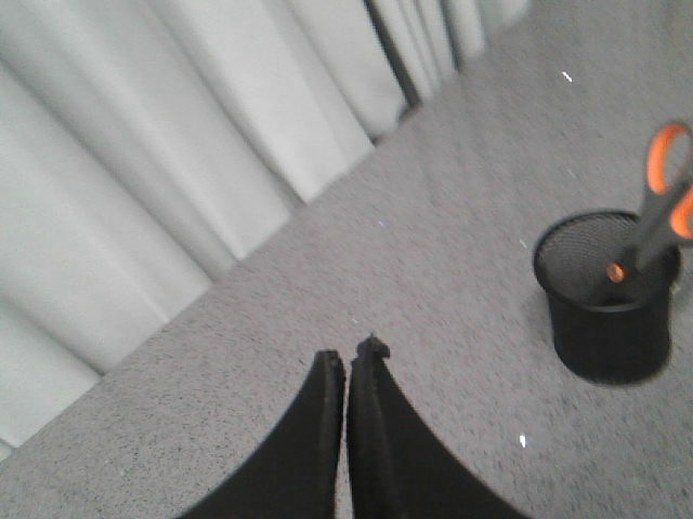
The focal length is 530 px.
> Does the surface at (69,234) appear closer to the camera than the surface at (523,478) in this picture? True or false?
False.
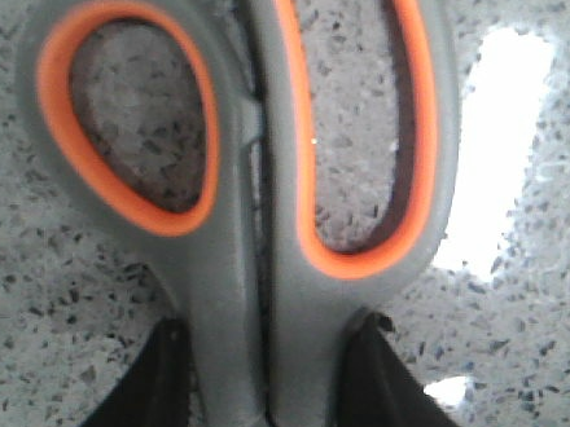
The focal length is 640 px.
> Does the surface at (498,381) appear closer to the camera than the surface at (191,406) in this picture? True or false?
False.
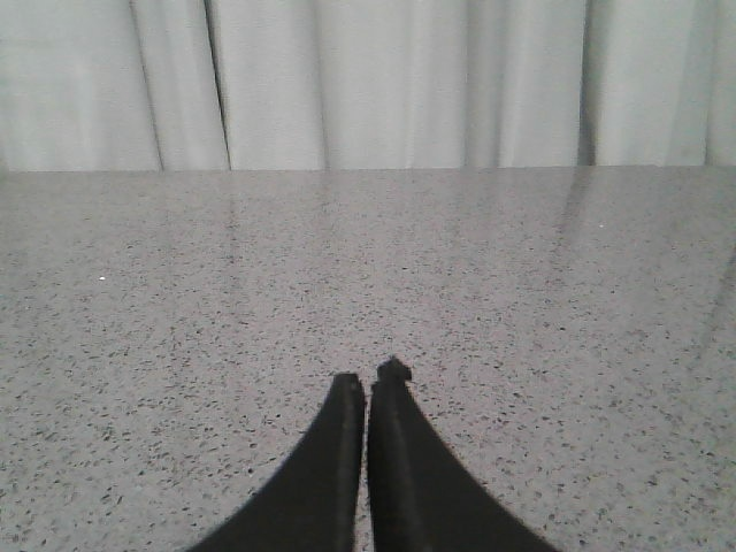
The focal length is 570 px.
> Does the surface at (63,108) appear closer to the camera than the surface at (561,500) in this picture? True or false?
False.
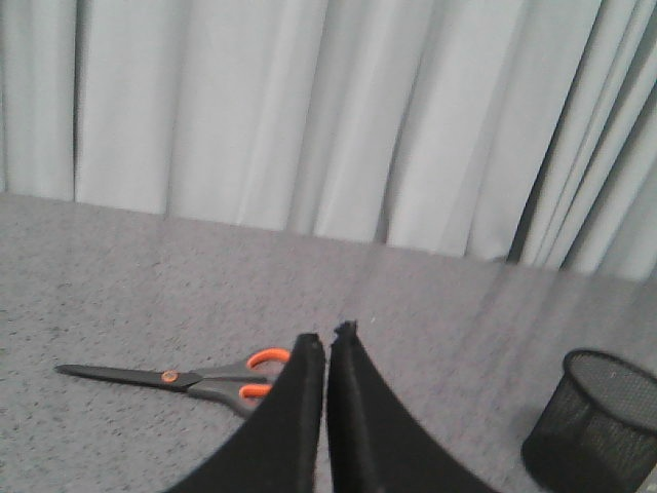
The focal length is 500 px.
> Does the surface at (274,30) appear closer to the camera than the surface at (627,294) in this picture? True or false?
True.
